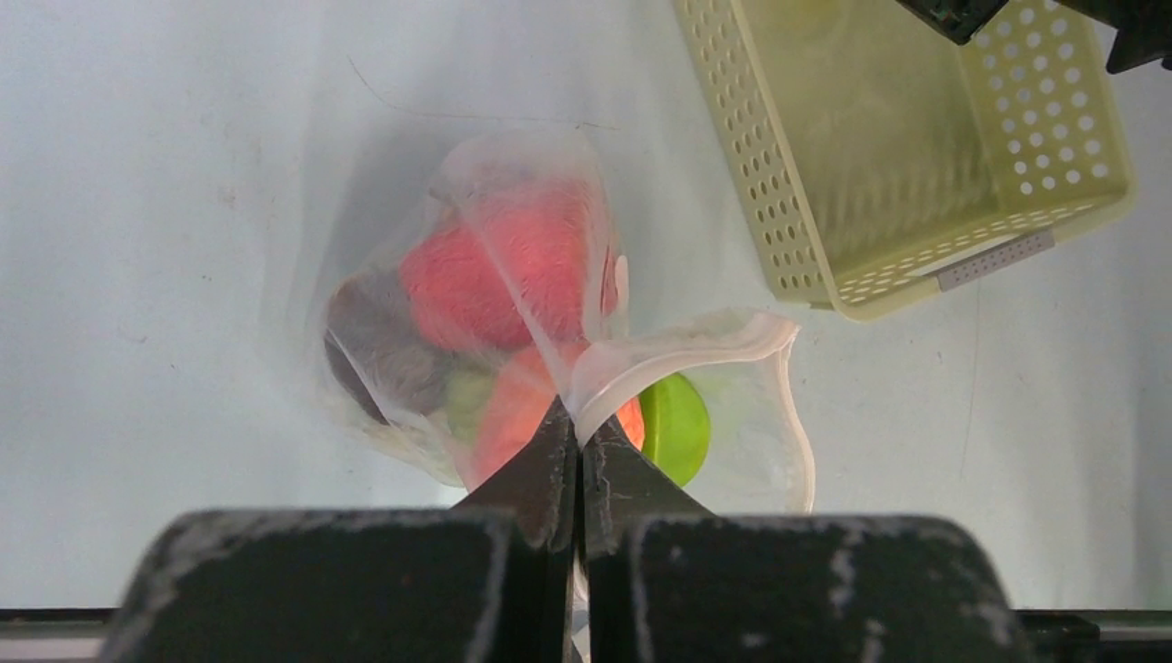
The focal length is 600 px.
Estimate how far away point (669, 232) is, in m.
0.387
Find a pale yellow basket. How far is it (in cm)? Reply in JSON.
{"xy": [925, 152], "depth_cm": 41.6}
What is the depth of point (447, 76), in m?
0.359
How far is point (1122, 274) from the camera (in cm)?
45.3
